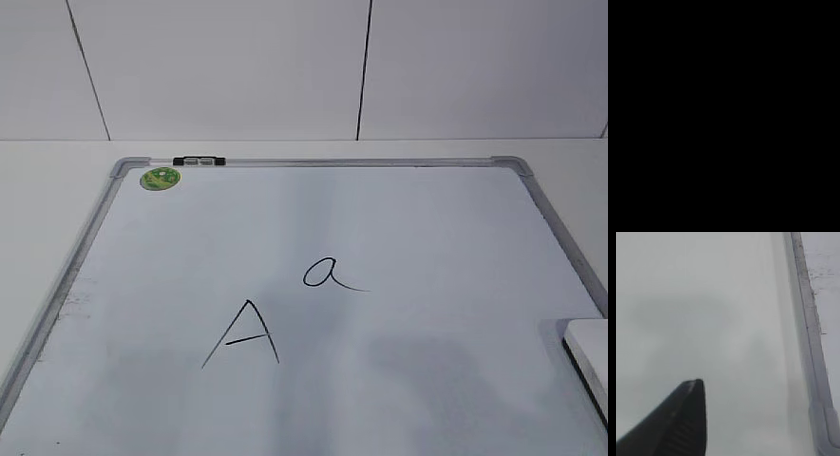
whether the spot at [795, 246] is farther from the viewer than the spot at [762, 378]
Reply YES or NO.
YES
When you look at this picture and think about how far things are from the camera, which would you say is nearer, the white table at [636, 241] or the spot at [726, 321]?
the spot at [726, 321]
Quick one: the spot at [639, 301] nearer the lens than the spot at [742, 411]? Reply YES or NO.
NO
